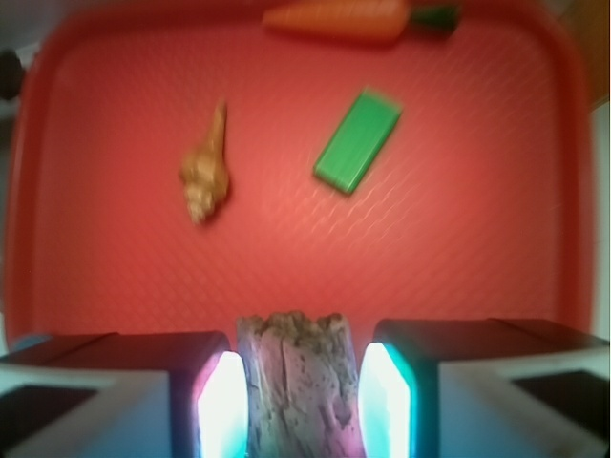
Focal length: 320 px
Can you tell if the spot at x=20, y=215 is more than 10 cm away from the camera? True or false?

true

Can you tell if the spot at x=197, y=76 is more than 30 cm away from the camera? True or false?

false

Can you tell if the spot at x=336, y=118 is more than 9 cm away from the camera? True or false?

true

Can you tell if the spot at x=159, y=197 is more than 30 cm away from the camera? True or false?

false

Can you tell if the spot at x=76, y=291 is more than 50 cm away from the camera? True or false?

false

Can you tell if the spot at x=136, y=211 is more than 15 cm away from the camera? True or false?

true

